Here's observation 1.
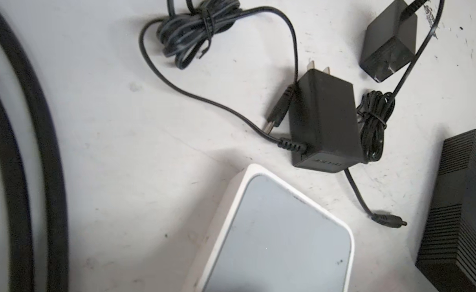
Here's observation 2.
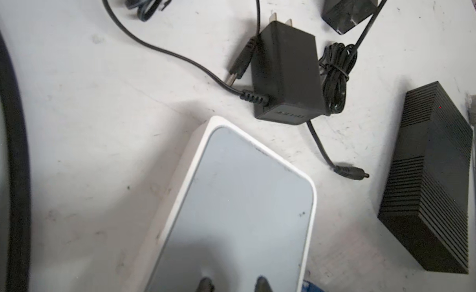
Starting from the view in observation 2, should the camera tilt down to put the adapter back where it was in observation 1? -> no
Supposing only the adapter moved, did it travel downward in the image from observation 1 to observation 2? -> no
